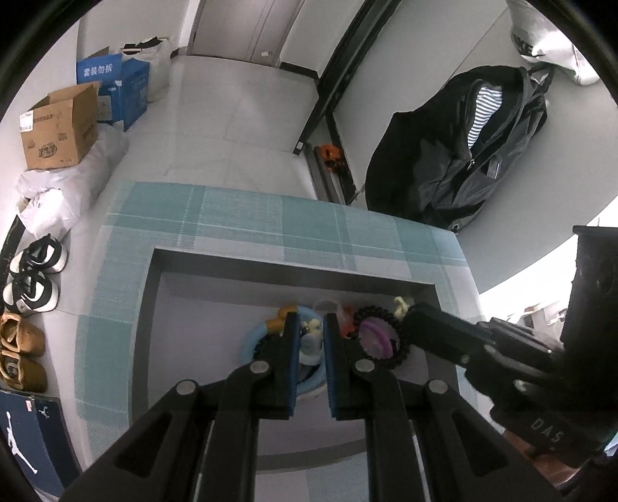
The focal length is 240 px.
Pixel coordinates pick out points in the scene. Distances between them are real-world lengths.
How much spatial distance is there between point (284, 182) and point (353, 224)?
2.219 feet

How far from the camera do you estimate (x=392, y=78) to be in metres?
0.71

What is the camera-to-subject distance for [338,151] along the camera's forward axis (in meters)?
1.03

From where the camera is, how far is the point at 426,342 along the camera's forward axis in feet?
0.34

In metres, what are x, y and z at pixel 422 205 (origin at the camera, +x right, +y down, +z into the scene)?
(0.207, -0.105, 0.392)

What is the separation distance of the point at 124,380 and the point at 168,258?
8.8 centimetres

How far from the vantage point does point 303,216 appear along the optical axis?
22.5 centimetres

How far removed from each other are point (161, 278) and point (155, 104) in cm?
130.1

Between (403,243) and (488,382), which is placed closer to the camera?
(488,382)

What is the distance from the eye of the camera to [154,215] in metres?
0.16

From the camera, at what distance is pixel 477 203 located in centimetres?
35.0

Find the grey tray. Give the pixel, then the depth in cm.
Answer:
(155, 294), 10.0 cm

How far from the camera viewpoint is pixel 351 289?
0.15 metres

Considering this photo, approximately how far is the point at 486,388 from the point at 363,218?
214 mm

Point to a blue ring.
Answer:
[251, 344]

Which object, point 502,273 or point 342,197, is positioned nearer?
point 502,273

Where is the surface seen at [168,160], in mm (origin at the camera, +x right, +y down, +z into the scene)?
(-518, -378, 704)

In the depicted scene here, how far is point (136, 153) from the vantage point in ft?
2.16

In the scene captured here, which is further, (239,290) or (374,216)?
(374,216)
